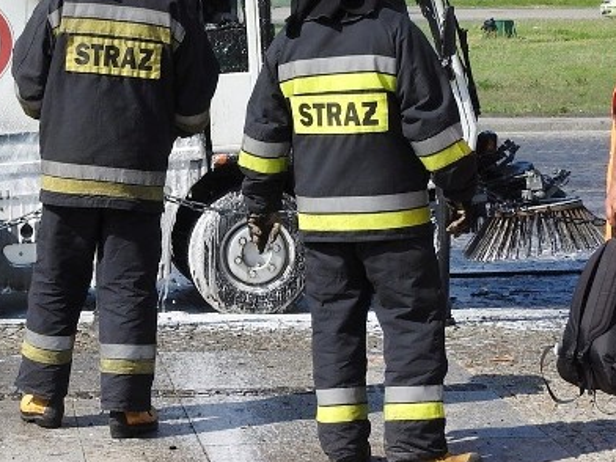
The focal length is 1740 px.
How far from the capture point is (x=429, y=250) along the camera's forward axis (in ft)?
19.4

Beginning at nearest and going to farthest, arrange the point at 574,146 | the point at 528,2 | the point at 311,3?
the point at 311,3
the point at 574,146
the point at 528,2

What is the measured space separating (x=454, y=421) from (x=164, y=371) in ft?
4.81

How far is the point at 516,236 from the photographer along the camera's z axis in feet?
30.2

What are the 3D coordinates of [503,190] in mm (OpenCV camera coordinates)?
(1041, -215, 9329)

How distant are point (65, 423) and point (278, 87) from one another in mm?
1633

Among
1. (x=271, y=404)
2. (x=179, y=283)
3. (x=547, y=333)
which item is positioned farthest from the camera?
(x=179, y=283)

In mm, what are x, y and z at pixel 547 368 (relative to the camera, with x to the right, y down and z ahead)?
(1048, 601, 7708)

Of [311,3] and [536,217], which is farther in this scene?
[536,217]

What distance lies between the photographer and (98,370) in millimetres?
7578

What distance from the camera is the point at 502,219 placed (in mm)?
9207

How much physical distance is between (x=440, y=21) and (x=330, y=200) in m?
3.22

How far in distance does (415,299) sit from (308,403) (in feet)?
4.24

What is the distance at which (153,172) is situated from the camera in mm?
6377

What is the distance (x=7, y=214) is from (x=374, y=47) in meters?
3.60

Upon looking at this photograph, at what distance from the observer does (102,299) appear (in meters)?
6.43

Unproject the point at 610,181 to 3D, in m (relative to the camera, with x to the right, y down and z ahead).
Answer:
(0.98, -0.16, 5.67)

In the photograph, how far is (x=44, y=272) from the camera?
6.44 meters

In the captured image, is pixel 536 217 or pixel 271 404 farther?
pixel 536 217

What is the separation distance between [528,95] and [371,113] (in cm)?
1631

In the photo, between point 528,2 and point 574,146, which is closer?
point 574,146

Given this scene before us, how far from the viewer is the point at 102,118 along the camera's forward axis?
630cm

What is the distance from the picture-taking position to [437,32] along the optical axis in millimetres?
8882
